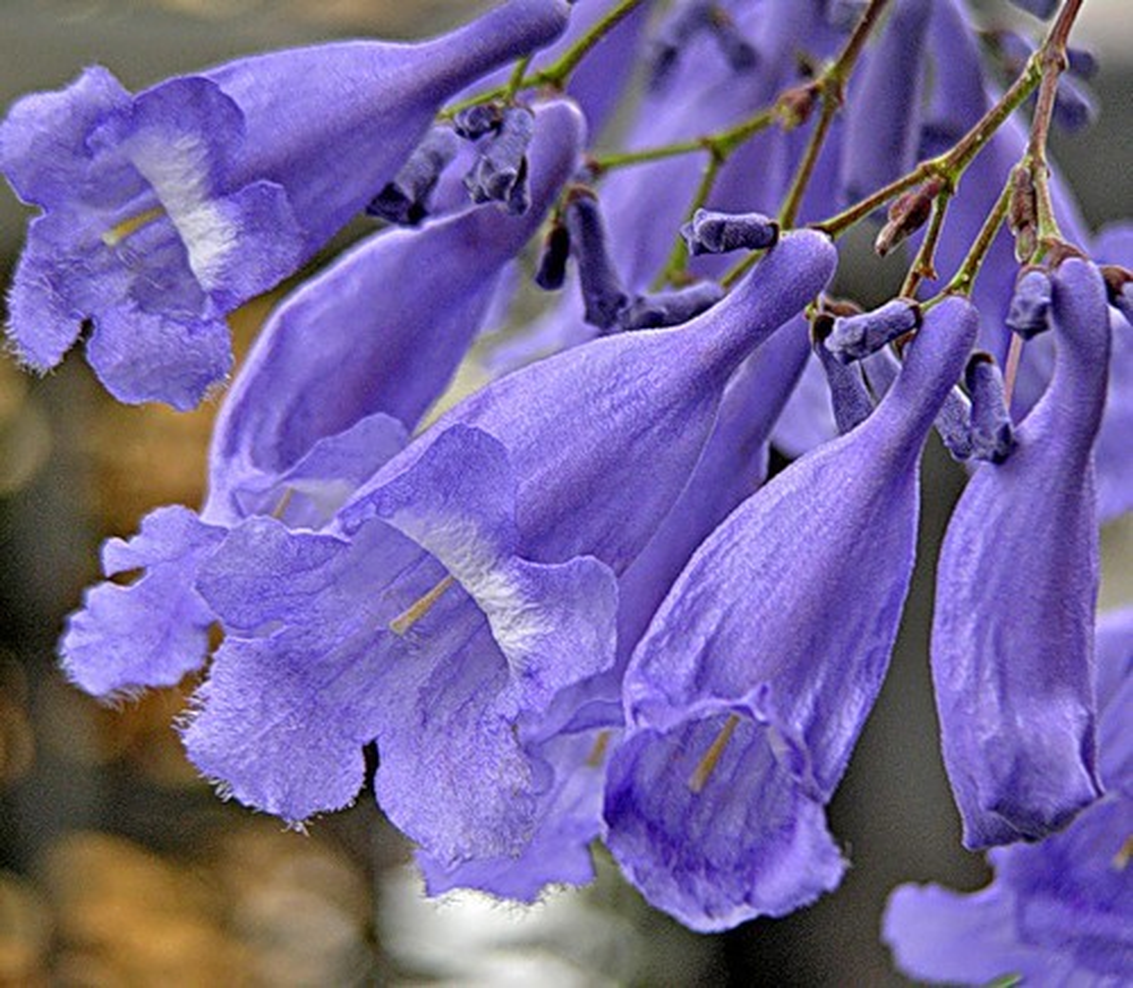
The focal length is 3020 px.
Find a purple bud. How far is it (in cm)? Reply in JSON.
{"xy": [594, 261], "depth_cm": 20.5}
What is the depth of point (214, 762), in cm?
17.6
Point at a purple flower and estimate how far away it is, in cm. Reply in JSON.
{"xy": [467, 583], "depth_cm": 17.3}
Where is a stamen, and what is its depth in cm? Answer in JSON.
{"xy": [712, 755], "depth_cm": 17.7}
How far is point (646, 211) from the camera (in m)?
0.242
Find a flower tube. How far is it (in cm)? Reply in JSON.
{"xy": [773, 667], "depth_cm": 17.3}
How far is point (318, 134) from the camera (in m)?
0.189
